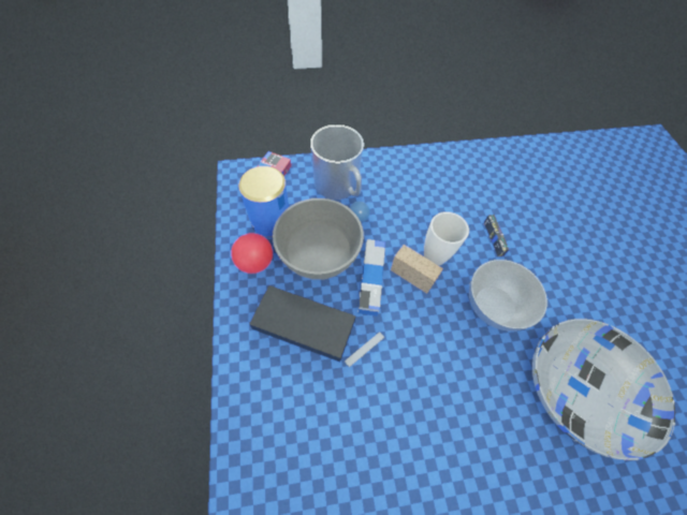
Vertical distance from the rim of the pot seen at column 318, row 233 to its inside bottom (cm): 5 centimetres
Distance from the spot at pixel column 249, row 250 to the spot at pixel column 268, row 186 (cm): 11 centimetres
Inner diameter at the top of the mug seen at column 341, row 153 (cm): 9 centimetres
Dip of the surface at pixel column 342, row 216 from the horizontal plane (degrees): 75°
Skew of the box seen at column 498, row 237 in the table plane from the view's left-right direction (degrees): 82°
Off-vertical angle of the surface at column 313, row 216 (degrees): 21°
